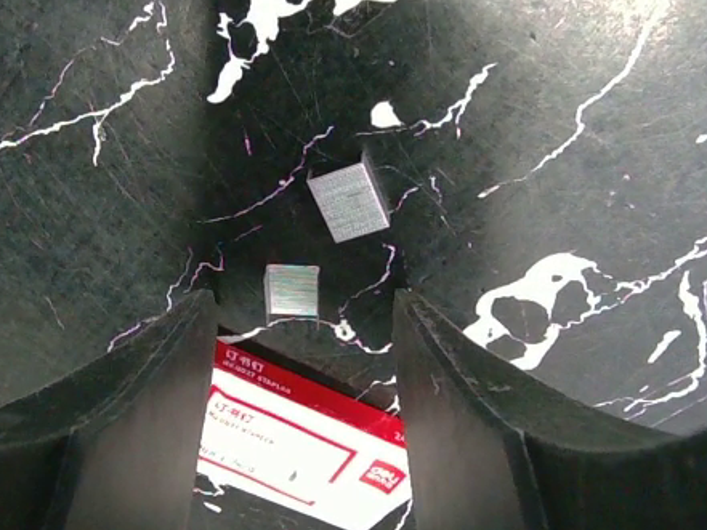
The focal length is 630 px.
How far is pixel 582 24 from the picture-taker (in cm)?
11.7

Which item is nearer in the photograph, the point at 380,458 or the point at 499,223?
the point at 499,223

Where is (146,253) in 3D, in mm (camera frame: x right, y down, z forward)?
(-50, -3, 149)

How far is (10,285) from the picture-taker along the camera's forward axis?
0.156 m

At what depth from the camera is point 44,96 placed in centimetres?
12.7

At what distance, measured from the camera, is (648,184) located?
0.136 m

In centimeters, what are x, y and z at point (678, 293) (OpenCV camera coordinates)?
(7.5, 0.6, 15.1)

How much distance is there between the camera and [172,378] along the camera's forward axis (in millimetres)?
102

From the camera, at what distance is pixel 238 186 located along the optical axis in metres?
0.138

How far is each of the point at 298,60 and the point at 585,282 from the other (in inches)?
3.28

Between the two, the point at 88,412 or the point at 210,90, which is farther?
the point at 210,90

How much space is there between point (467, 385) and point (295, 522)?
5.37 inches

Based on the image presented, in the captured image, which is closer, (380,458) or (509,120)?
(509,120)

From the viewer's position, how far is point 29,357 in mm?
170

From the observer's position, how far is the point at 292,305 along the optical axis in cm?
15.6

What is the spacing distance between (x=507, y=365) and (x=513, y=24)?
0.207 feet

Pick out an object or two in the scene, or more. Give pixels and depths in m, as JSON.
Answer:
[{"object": "red-and-white staple box", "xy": [300, 434], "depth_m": 0.166}]

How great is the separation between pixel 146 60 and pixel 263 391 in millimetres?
84
